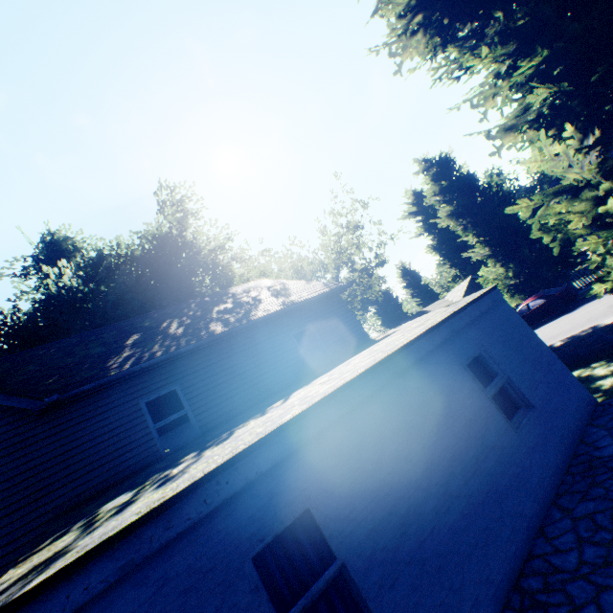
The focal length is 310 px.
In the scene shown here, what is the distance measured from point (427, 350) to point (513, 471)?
2411 mm

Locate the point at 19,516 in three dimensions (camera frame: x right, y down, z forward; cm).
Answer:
(-586, 430, 626)

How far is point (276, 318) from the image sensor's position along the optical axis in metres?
11.0

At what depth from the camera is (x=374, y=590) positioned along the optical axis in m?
3.59

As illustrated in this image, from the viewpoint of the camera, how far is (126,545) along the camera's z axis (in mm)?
2980

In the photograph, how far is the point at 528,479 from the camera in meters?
5.25

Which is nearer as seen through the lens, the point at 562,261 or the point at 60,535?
the point at 60,535

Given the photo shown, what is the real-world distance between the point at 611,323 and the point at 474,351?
6.00 metres

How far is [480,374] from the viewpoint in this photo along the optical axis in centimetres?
666

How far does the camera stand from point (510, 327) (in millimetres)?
7488

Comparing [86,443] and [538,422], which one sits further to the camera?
[86,443]

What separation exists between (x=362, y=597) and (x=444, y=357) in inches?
159

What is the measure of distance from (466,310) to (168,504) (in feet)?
22.1

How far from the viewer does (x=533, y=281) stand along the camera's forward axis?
22.7 meters

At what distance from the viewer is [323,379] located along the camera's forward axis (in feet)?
21.4

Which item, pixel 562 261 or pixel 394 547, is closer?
pixel 394 547

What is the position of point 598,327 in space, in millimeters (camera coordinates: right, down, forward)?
(8861, 626, 9312)

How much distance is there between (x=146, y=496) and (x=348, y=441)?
8.92 feet

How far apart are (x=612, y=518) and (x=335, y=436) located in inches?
155

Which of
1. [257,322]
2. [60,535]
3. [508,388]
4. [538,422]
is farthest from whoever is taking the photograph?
[257,322]

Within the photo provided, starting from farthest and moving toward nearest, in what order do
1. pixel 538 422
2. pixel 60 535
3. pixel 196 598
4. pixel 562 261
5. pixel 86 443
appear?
pixel 562 261
pixel 86 443
pixel 538 422
pixel 60 535
pixel 196 598

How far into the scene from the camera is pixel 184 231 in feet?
83.2

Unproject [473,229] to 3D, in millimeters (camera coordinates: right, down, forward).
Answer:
(13232, -6104, 24266)
